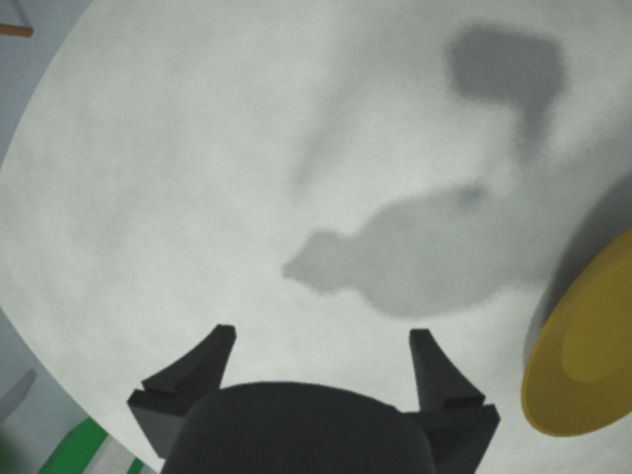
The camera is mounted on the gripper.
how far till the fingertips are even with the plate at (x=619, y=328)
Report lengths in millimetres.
28
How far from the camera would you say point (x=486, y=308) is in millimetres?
150
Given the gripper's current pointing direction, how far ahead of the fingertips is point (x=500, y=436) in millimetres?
34
